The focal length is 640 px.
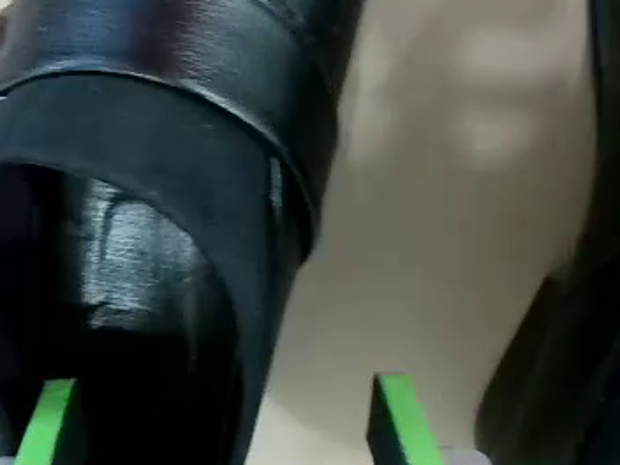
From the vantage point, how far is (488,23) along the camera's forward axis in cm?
17.5

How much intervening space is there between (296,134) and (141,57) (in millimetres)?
33

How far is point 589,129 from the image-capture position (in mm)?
184

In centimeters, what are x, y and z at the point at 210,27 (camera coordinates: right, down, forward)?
(-1.7, -3.6, 10.6)

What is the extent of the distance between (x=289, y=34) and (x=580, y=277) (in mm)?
96

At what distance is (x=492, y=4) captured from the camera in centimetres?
17.4

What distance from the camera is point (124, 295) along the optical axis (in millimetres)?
147

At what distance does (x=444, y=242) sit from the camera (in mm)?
195

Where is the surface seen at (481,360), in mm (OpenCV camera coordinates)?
(58, 42, 207)

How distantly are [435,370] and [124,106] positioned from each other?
147mm

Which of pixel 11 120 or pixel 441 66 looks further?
pixel 441 66

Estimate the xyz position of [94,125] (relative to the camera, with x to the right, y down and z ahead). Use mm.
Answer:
(-34, -17, 96)

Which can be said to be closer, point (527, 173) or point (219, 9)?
point (219, 9)

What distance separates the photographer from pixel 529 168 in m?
0.19

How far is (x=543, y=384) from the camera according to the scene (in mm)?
157

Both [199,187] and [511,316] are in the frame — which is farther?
[511,316]

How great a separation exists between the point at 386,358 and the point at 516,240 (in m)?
0.06

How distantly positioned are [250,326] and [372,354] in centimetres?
11.7

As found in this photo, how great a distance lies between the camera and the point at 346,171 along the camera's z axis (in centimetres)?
18.8

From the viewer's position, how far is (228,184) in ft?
0.34

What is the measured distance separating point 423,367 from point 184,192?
0.13 metres

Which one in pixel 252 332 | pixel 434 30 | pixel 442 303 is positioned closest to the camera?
pixel 252 332

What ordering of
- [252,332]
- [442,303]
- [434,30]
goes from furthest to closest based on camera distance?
[442,303], [434,30], [252,332]
